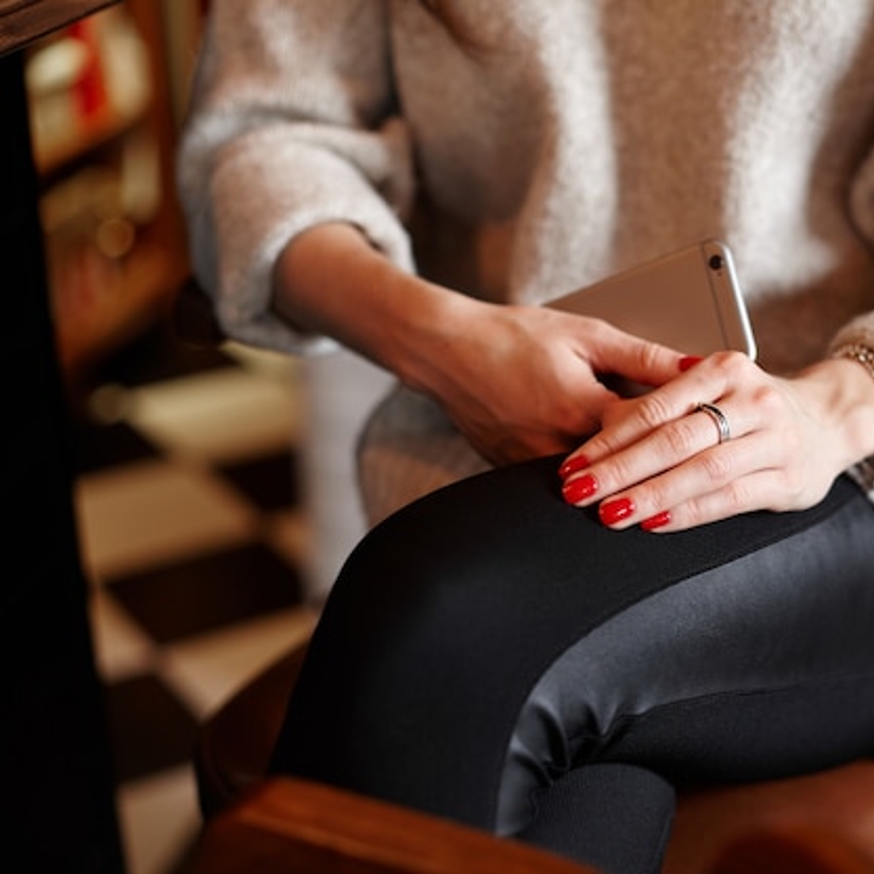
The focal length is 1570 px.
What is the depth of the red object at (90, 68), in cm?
284.6
